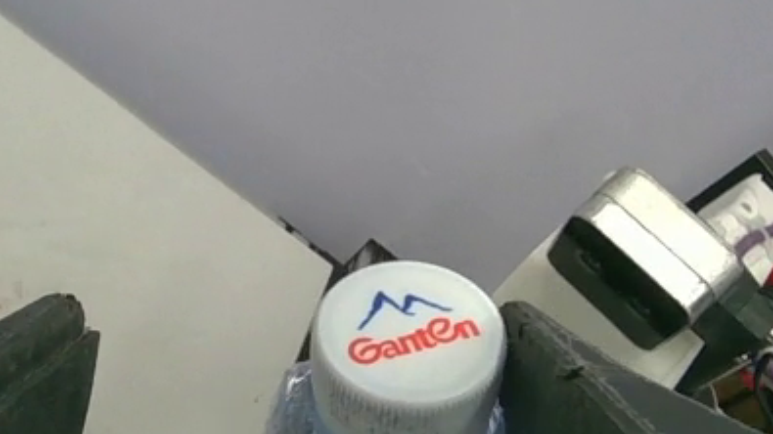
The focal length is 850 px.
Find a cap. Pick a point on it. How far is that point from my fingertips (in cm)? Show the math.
Where the fingertips would meet: pixel (287, 314), depth ≈ 14.9 cm
Cap: pixel (409, 329), depth ≈ 14.0 cm
Ahead = object depth - fingertip depth = 14.0 - 14.9 = -0.9 cm
Right of the fingertips ≈ 2.1 cm
Down from the fingertips ≈ 0.2 cm
Total distance = √(ahead² + right² + down²) = √((-0.9)² + 2.1² + 0.2²) = 2.3 cm
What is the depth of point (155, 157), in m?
0.768
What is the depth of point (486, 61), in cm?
74.9
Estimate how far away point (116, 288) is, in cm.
65.1
